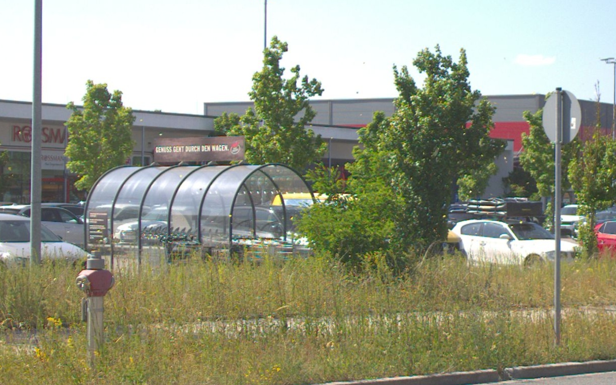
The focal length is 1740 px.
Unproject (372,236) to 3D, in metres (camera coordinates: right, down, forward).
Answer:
(0.93, 0.63, 25.06)

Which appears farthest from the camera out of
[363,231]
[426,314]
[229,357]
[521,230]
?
[521,230]

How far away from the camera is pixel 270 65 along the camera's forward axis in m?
52.4

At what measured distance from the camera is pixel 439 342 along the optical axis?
16.0m

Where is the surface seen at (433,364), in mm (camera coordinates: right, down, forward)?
(1098, 1498, 15216)

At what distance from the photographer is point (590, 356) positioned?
16.9 metres

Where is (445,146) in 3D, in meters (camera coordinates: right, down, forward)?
(2.75, -0.92, 34.83)

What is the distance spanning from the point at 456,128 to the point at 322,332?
1786 centimetres

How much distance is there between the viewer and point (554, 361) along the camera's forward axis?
640 inches

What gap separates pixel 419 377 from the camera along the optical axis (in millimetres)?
14756

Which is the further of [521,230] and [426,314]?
[521,230]

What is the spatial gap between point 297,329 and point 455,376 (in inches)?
88.1

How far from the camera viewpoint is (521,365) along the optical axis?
15979mm

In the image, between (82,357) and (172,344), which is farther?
(172,344)

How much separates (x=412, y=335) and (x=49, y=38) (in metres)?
14.8

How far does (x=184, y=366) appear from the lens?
13.7 meters

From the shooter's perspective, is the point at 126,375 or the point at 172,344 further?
the point at 172,344

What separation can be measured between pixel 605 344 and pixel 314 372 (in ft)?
13.5

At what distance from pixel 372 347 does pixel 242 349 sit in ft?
3.93

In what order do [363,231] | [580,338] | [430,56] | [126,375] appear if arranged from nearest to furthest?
[126,375]
[580,338]
[363,231]
[430,56]

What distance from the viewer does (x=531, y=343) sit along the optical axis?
54.5 ft

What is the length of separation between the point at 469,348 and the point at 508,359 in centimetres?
39

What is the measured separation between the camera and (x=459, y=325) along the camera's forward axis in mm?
16670
